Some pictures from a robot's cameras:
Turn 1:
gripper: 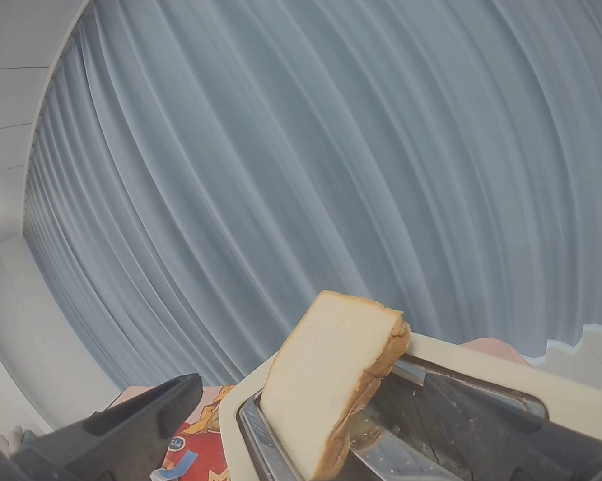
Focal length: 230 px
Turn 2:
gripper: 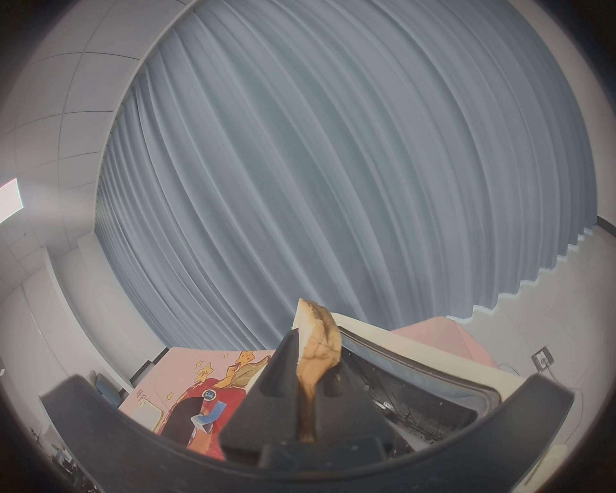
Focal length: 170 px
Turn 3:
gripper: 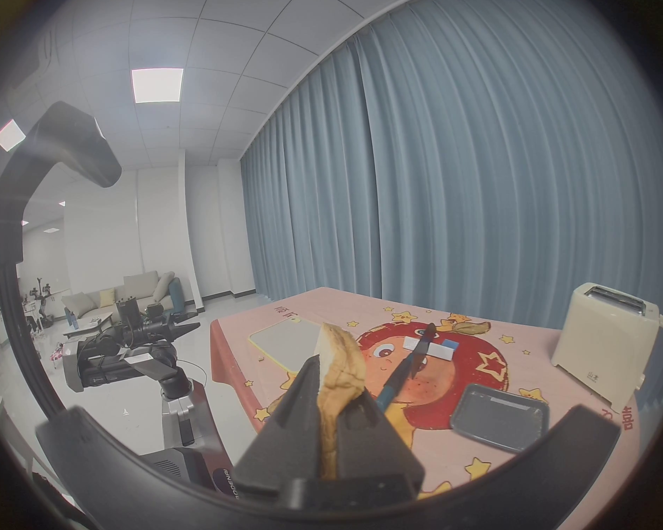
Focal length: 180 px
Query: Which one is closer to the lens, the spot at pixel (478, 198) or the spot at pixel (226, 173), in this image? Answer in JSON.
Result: {"estimate": "spot at pixel (478, 198)"}
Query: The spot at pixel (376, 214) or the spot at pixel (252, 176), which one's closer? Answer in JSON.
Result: {"estimate": "spot at pixel (376, 214)"}
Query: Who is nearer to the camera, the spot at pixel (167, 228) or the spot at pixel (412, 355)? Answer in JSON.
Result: {"estimate": "spot at pixel (412, 355)"}
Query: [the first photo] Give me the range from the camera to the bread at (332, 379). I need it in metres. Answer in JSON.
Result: {"estimate_m": 0.091}
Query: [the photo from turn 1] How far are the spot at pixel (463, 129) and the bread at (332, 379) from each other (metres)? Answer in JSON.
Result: {"estimate_m": 0.726}
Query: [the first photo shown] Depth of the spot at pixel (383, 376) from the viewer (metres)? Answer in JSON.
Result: {"estimate_m": 0.088}
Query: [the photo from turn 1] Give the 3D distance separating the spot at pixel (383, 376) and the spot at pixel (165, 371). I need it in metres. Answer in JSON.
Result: {"estimate_m": 2.121}
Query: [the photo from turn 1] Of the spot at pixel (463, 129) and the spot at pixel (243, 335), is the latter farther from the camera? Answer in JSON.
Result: {"estimate": true}
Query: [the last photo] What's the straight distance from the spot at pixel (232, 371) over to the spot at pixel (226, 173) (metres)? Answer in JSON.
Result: {"estimate_m": 4.065}
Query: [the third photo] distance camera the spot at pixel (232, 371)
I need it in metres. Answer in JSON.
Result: {"estimate_m": 0.344}
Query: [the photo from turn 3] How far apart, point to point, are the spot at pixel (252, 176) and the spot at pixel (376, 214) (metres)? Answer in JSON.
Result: {"estimate_m": 2.687}
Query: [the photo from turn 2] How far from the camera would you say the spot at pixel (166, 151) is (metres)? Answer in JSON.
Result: {"estimate_m": 0.774}
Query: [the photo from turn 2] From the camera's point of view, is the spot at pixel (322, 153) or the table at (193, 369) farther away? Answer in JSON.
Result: {"estimate": "spot at pixel (322, 153)"}
